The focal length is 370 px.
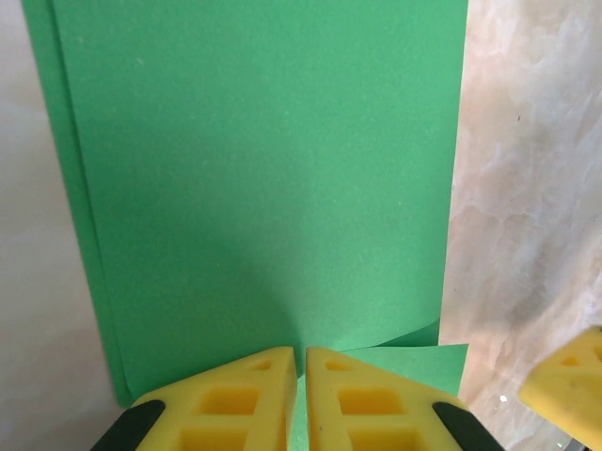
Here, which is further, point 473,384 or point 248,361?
point 473,384

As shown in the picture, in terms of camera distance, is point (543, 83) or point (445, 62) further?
point (543, 83)

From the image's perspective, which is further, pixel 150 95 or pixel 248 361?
pixel 248 361

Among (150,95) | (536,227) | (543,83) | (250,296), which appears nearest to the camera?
(150,95)

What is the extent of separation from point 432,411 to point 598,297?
25.1 centimetres

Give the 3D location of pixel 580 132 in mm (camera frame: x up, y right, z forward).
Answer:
(42, 124, 159)

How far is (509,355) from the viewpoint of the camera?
177 mm

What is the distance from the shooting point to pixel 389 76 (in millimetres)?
88

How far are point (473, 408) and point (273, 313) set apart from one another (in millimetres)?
135

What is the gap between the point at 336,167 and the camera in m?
0.086

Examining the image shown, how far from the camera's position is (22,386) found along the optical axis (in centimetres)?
6.1

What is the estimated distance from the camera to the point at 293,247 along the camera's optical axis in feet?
0.279

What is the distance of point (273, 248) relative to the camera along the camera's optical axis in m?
0.082

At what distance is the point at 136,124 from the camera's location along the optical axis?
2.37 inches

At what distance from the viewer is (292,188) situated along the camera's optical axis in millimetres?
81

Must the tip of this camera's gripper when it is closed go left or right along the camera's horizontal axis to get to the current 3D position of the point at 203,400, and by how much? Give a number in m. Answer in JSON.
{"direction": "left", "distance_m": 0.018}

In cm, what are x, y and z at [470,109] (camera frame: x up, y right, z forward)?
(3.6, 5.3, 11.1)

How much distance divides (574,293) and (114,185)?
0.802 ft

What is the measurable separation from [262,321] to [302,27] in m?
0.063

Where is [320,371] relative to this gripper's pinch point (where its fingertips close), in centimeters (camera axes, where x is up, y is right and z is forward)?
(0.5, 0.4, -1.8)

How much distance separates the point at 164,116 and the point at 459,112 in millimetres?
85

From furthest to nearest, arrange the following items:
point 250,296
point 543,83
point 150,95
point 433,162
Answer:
point 543,83, point 433,162, point 250,296, point 150,95

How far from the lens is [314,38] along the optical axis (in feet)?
0.243

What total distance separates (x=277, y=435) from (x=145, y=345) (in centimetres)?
3.1

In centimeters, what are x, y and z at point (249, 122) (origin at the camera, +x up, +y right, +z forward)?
(2.0, -0.9, 7.1)

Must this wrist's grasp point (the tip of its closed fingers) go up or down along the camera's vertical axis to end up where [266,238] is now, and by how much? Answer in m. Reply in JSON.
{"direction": "up", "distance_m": 0.032}

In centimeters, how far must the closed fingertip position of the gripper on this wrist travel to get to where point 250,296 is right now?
2.5
